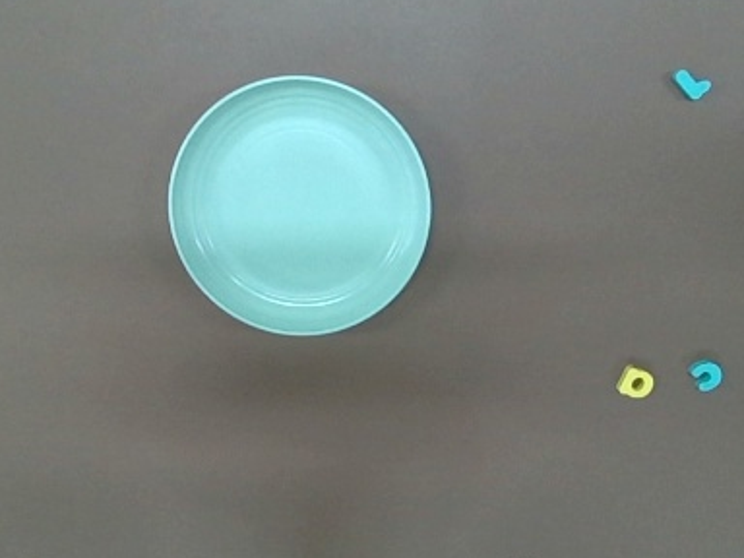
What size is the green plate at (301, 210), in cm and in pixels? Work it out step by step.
Actual size ≈ 19.9 cm
Edges: (206, 112), (393, 299)
Size in pixels = √((393 − 206)² + (299 − 112)²) = 264 px
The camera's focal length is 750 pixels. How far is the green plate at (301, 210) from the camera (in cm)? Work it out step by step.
Depth = focal length × actual size / size in pixels = 750 × 19.9 / 264 = 56.5 cm
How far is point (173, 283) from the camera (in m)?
0.61
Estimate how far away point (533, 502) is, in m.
0.66
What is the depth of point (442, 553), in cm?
67.5
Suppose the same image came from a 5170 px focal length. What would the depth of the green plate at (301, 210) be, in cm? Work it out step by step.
Depth = focal length × actual size / size in pixels = 5170 × 19.9 / 264 = 389.7 cm
